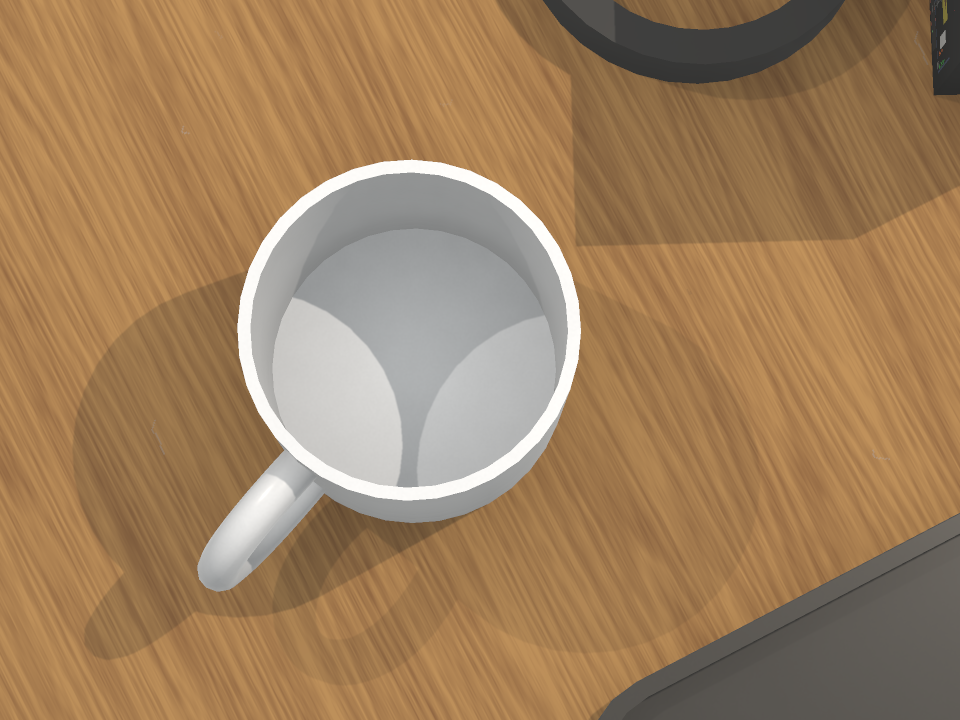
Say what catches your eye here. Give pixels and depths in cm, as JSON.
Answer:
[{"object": "mug", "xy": [398, 353], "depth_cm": 76.2}]

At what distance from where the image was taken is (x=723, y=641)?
2.450 feet

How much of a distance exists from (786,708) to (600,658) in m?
0.049

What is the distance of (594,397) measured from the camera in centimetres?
76.5

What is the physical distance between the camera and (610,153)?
2.535 ft

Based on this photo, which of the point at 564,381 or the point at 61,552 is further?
the point at 61,552

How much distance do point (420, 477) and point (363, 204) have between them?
0.266 ft

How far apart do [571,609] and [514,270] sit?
0.292ft

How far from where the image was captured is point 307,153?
772 mm

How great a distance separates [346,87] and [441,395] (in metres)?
0.086

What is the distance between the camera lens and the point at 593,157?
2.535 feet

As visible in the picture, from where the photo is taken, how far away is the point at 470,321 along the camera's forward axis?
0.763 metres

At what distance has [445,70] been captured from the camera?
775 millimetres

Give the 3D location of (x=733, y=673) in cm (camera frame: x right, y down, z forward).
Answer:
(6.5, 8.0, 75.4)

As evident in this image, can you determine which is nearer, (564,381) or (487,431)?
(564,381)

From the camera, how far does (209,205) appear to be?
77.0cm

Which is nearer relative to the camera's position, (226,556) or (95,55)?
(226,556)

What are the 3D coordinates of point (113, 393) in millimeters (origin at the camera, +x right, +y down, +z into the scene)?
(-95, 9, 764)
